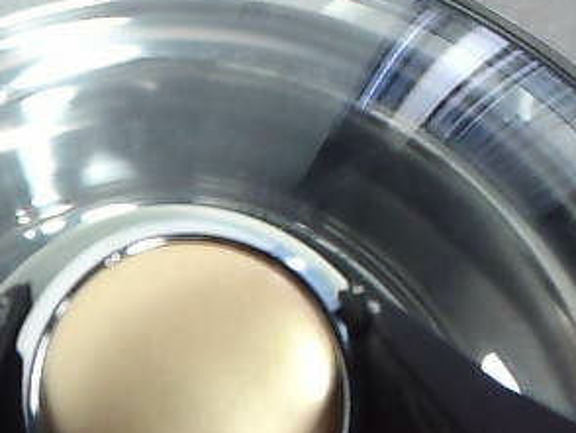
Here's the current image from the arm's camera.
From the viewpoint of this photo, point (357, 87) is 18.4 cm away.
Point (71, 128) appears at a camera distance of 18.4 cm.
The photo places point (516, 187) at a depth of 17.8 cm.
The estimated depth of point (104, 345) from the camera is 10.6 cm.
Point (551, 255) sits 17.6 cm from the camera.
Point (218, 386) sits 10.5 cm from the camera.
